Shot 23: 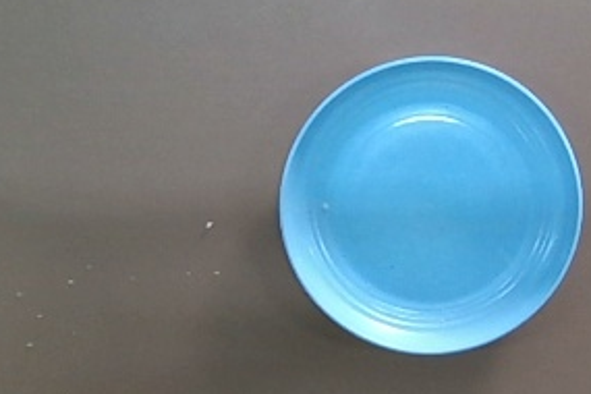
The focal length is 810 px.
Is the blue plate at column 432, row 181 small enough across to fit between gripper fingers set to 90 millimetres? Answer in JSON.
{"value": false}
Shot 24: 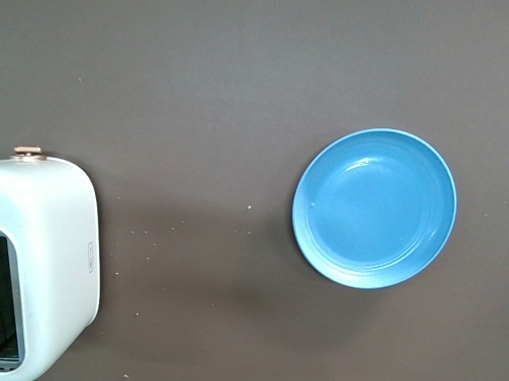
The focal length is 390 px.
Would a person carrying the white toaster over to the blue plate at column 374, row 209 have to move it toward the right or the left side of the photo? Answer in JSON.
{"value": "right"}
